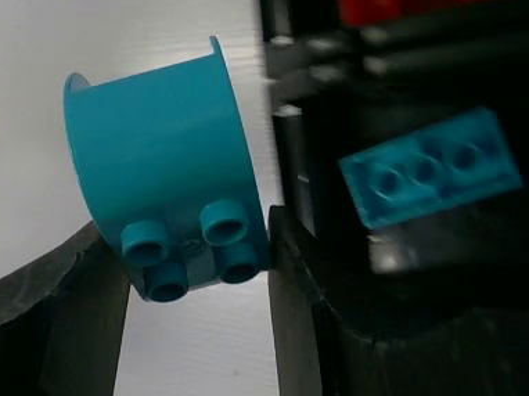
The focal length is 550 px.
### Going by the picture, should the cyan lego at <453, 162> be shifted right or left to make it more off-centre? Answer in JSON.
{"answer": "right"}

### If you push the cyan lego at <453, 162> toward the centre of the photo, on which side of it are you, left or right? Answer in JSON.
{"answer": "right"}

